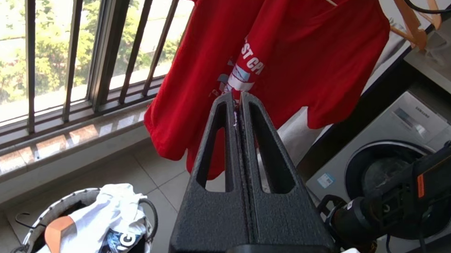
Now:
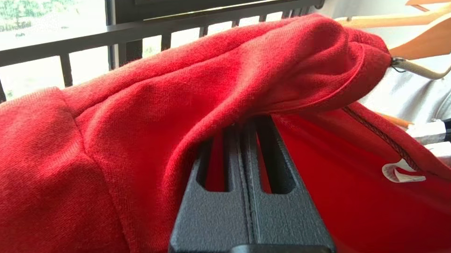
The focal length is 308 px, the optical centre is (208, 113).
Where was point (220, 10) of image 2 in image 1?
out of view
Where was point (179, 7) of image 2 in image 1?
out of view
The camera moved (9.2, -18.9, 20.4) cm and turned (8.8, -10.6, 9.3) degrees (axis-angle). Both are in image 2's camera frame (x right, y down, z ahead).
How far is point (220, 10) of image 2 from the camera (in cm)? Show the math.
Match in image 1: out of view, so can't triangulate
Estimated depth ≈ 87.5 cm
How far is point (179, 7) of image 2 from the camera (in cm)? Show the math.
Match in image 1: out of view, so can't triangulate
Estimated depth ≈ 78.8 cm
